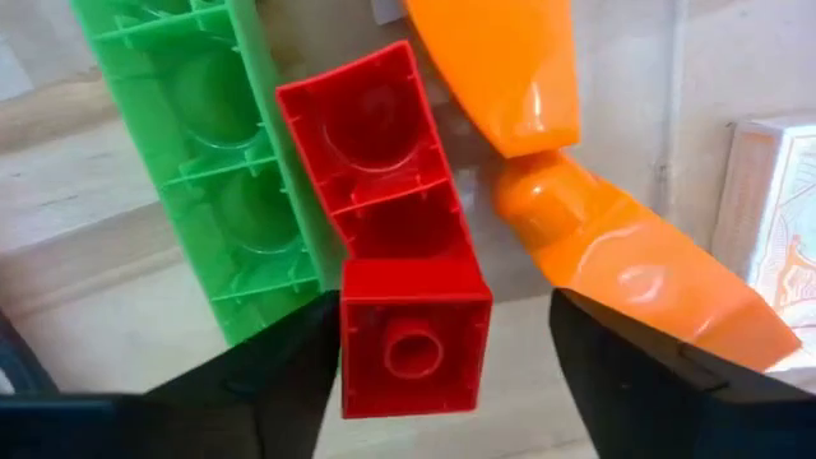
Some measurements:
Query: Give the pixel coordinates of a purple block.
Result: I can't see the purple block here.
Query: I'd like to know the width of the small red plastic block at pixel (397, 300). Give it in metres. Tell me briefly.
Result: Best guess: 0.030 metres.
